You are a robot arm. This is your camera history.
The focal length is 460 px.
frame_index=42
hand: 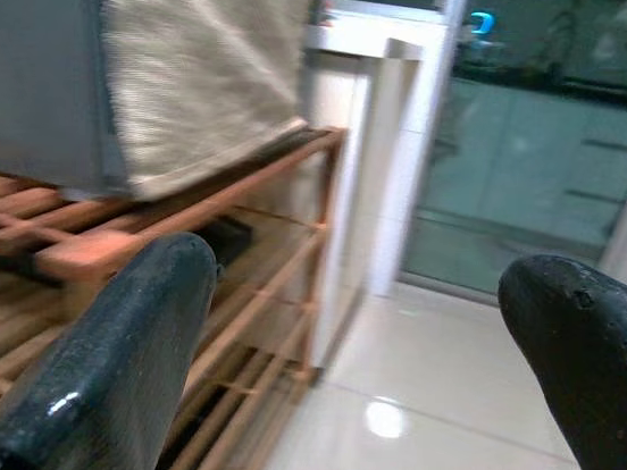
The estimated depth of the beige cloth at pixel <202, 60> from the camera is 382 mm.
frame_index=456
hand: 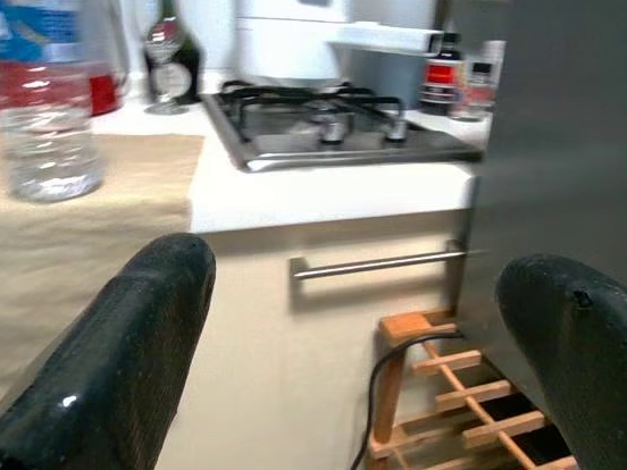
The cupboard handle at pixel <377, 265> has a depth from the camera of 451 mm.
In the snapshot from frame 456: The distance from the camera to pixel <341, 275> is 459 mm.
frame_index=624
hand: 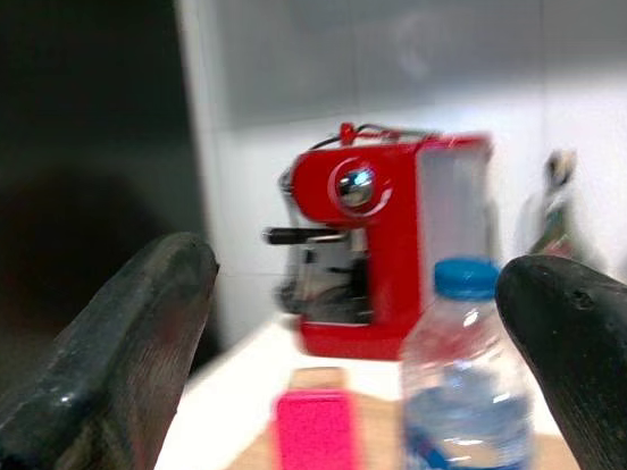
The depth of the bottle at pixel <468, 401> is 187 mm.
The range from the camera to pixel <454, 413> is 189 mm.
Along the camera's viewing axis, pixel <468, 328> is 195 mm out.
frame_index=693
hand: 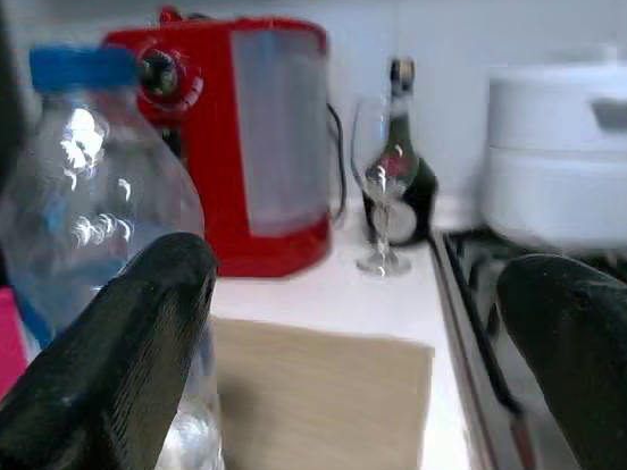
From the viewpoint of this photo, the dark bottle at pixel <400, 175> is 534 mm away.
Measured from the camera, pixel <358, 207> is 670 mm away.
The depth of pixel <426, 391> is 309 mm.
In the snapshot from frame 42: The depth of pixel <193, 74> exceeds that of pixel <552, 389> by 296 mm.
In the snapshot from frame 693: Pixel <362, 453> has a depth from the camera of 258 mm.
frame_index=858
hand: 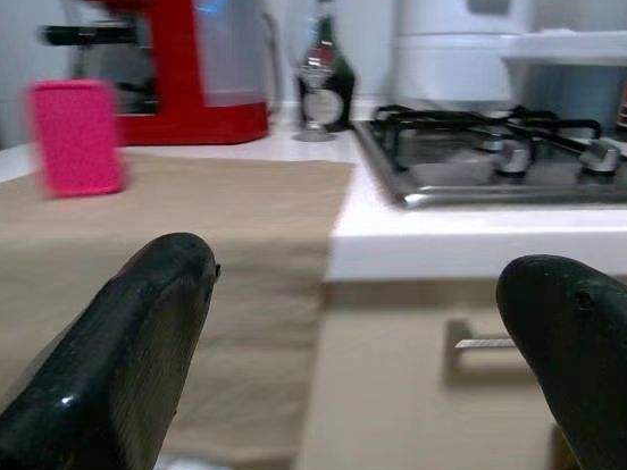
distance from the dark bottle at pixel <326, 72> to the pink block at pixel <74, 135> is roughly 380 mm
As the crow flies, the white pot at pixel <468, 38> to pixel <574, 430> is 580 mm.
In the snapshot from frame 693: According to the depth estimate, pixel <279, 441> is 271 mm from the camera.
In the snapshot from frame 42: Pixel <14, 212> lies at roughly 353 mm from the camera.
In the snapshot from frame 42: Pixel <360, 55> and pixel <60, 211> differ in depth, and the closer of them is pixel <60, 211>.
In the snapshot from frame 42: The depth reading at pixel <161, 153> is 377 mm.
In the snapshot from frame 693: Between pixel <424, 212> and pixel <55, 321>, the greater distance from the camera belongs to pixel <424, 212>.
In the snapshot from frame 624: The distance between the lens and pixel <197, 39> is 835 mm.
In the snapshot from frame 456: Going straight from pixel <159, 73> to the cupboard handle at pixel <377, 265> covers 484 mm.
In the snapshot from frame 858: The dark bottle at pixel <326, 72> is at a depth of 647 mm.
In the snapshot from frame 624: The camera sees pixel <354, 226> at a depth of 562 mm.
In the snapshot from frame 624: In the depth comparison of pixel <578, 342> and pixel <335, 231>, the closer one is pixel <578, 342>.
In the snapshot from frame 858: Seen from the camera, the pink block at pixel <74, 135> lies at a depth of 367 mm.
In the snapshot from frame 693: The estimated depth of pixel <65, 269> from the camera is 138 mm.
